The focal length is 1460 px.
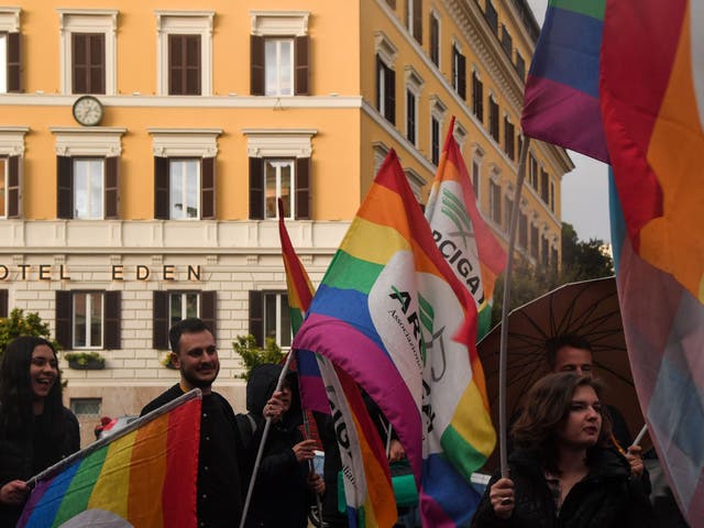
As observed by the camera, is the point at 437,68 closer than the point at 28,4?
No

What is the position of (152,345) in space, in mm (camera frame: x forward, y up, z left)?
(31125, -1752, 4269)

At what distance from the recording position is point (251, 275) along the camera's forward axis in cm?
3175

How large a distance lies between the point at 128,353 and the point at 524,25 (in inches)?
1200

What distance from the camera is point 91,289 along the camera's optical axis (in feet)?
103

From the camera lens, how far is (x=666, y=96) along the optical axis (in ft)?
13.6

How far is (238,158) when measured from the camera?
31.9 m

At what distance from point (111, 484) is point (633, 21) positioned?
95.5 inches

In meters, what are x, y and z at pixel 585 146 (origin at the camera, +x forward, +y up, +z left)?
(4.46, 0.36, -0.72)

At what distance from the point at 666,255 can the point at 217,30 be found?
1138 inches

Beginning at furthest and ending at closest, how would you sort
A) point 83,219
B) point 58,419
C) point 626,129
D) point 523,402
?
point 83,219 > point 58,419 > point 523,402 > point 626,129

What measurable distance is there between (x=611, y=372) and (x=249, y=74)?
2665 cm

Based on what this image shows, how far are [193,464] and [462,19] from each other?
39286mm

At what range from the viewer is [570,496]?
175 inches

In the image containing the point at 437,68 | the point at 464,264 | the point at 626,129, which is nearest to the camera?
the point at 626,129

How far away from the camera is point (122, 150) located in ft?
104

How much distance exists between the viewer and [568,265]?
151 ft

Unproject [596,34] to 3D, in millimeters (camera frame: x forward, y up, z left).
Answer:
(4484, 707, -754)

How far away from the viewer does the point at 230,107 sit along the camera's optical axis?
105 ft

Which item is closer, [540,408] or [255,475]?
[540,408]

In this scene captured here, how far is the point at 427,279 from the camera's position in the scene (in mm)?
6559

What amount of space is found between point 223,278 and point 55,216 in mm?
3853

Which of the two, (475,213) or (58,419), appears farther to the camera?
(475,213)
